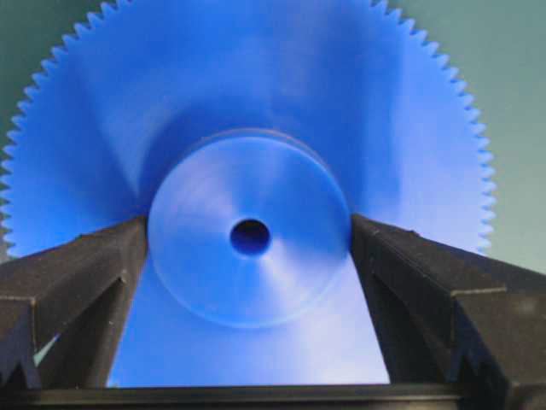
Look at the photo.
Q1. For the spot at pixel [455, 295] and the spot at pixel [216, 297], whose distance to the camera is larger? Use a full sentence.
A1. Checking the spot at pixel [455, 295] against the spot at pixel [216, 297], the farther from the camera turns out to be the spot at pixel [216, 297].

Q2. Would you say the spot at pixel [471, 196] is behind the spot at pixel [376, 225], depth-wise, from the camera's view? Yes or no?
A2. Yes

Q3. Measure the straight-line distance from the raised hub near [249, 283] to the spot at pixel [376, 225]. In inches, please. Use a full sentence.
A3. A string stretched from the raised hub near [249, 283] to the spot at pixel [376, 225] would measure 1.7 inches.

